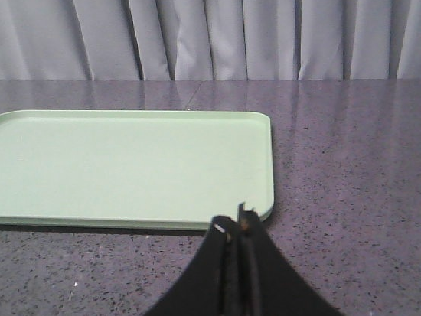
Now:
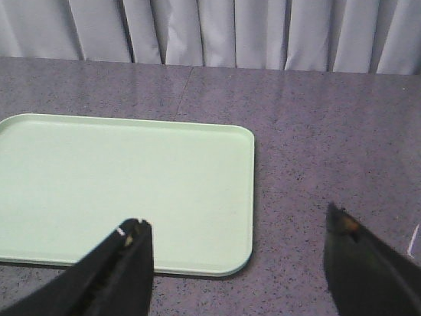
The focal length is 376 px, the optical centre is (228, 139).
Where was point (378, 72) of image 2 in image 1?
[398, 77]
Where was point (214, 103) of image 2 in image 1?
[225, 103]
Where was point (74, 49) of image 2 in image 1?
[83, 69]
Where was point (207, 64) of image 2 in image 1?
[217, 78]
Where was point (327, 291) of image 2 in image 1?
[376, 245]
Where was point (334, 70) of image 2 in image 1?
[351, 78]
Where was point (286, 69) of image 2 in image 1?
[300, 78]
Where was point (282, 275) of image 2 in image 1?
[315, 231]
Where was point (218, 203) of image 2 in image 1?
[231, 171]
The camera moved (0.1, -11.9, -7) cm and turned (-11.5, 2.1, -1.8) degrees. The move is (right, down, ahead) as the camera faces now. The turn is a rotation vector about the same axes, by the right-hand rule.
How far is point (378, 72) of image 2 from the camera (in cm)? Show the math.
In image 1: (398, 77)
Lens distortion: small
Without the rotation = (398, 77) rotated by (11.5, -2.1, 1.8) degrees = (393, 3)
Disparity in y = 3 - 72 = -69 px
Pixels from centre = 3 - 139 = -136 px
Depth = (focal length * move down - pixels from centre * move ahead) / disparity = (376 * (-11.9) - (-136) * (-7)) / (-69) = (-4474.4 - 952) / (-69) = -5426.4 / (-69) = 78.6 cm
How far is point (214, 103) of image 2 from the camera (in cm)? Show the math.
In image 1: (225, 103)
Lens distortion: small
Without the rotation = (225, 103) rotated by (11.5, -2.1, 1.8) degrees = (213, 24)
Disparity in y = 24 - 103 = -79 px
Pixels from centre = 24 - 139 = -115 px
Depth = (focal length * move down - pixels from centre * move ahead) / disparity = (376 * (-11.9) - (-115) * (-7)) / (-79) = (-4474.4 - 805) / (-79) = -5279.4 / (-79) = 66.8 cm
